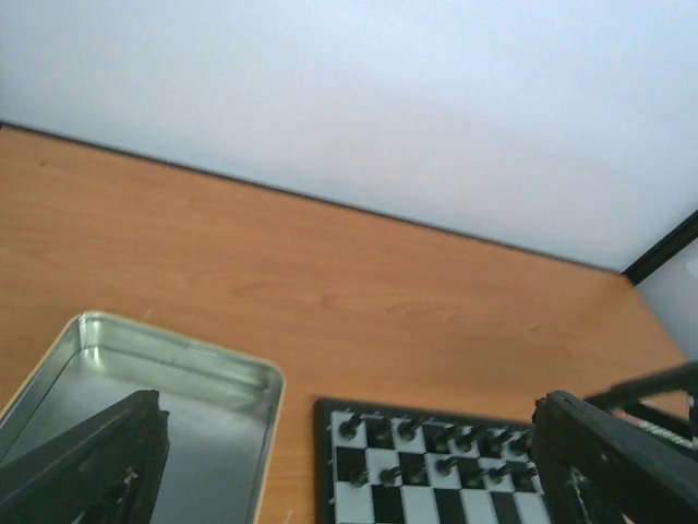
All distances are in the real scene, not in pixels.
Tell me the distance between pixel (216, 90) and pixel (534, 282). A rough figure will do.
24 in.
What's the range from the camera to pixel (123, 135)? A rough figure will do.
24 in.
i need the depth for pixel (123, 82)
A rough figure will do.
22 in.
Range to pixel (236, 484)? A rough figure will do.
14 in.
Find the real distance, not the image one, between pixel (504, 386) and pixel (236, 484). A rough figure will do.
14 in.
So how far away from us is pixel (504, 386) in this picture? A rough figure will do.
21 in.
